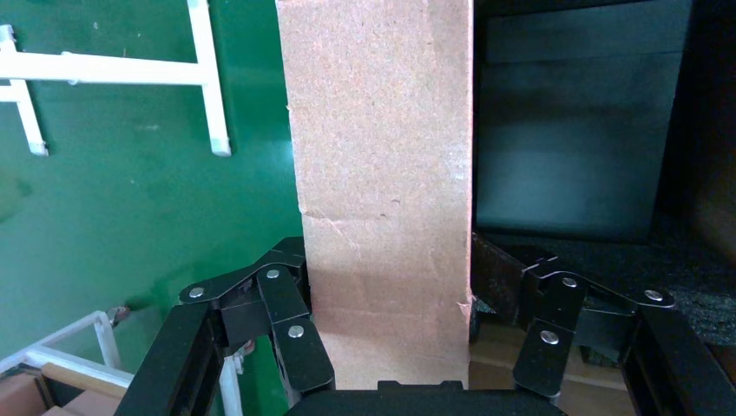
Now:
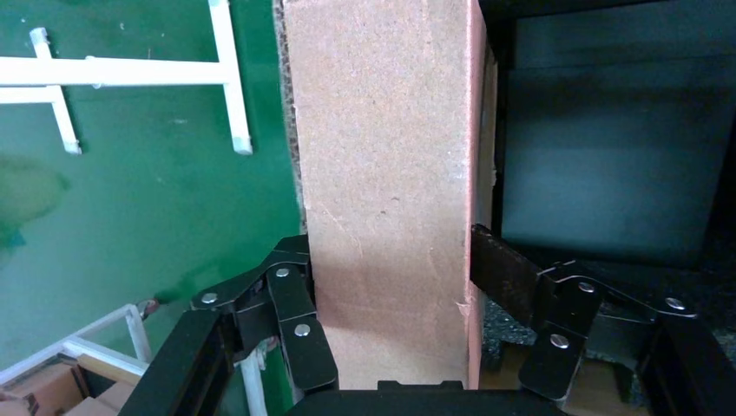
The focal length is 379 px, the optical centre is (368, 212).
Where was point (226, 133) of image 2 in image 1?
[204, 134]
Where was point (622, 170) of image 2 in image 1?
[581, 157]
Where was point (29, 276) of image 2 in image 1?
out of view
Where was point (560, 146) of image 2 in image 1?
[526, 137]
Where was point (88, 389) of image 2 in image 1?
[53, 399]
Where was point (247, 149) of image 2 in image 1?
[226, 151]
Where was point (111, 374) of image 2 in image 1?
[79, 383]
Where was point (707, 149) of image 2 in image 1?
[651, 138]
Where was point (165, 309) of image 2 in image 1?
[136, 316]
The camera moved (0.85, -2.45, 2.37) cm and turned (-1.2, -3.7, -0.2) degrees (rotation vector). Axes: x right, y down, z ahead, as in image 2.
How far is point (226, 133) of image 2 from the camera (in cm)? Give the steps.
In image 1: (204, 134)
Lens distortion: small
Without the rotation = (204, 134) rotated by (1.2, 3.7, 0.2) degrees = (232, 127)
Disparity in x = 232 − 226 = 6 px, too small to triangulate
Depth ≈ 127.5 cm
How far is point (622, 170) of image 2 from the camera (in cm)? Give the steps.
In image 1: (581, 157)
Lens distortion: small
Without the rotation = (581, 157) rotated by (1.2, 3.7, 0.2) degrees = (615, 147)
Disparity in y = 147 − 170 = -23 px
Pixels from centre = 147 − 212 = -65 px
Depth = (focal length × move down − pixels from centre × move ahead) / disparity = (379 × (-2.45) − (-65) × 2.37) / (-23) = (-928.55 − (-154.05)) / (-23) = -774.5 / (-23) = 33.7 cm
